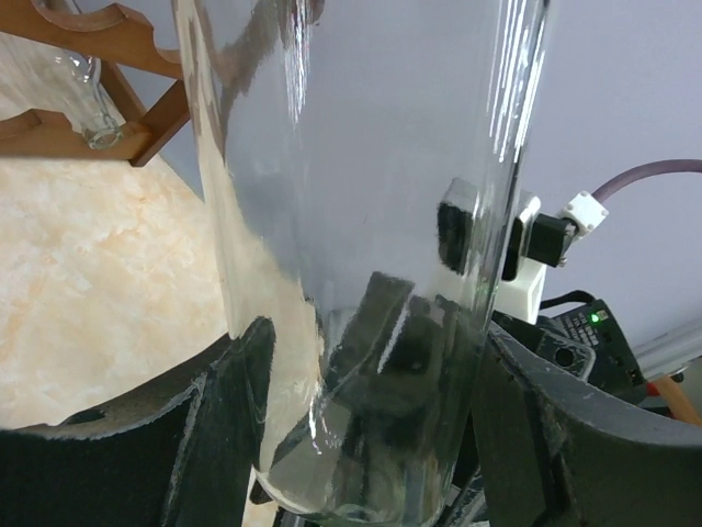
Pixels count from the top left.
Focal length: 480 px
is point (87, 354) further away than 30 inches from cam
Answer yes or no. no
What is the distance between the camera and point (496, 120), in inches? 3.4 inches
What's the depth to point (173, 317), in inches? 16.9 inches
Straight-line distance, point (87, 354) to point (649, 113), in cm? 61.4 centimeters
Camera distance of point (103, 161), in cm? 46.1 centimeters
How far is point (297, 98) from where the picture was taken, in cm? 8.2 centimeters
